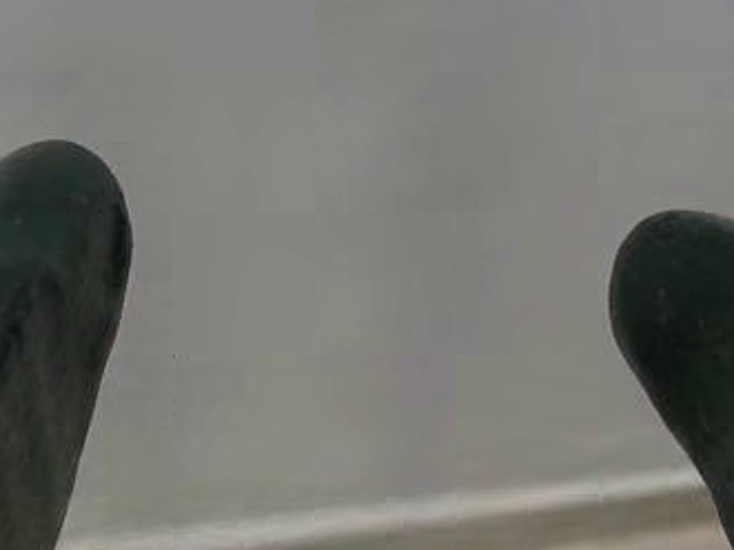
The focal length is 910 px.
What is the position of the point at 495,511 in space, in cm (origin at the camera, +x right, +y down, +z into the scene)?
(12.9, 23.6, 95.4)

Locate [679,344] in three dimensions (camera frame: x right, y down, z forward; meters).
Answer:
(0.032, 0.007, 0.095)

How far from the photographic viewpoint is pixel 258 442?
0.842m

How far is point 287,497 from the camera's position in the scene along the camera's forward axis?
2.912ft

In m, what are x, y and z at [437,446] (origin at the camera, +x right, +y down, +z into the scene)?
(0.066, 0.161, 0.889)

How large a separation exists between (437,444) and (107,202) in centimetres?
81.4

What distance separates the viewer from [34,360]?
70mm

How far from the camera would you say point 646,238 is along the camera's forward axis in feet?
0.342

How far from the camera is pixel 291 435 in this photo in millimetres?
845

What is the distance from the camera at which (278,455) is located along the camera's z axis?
85.5cm

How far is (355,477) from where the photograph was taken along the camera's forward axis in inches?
35.14

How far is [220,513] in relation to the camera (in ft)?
2.897

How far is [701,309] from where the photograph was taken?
3.57 inches
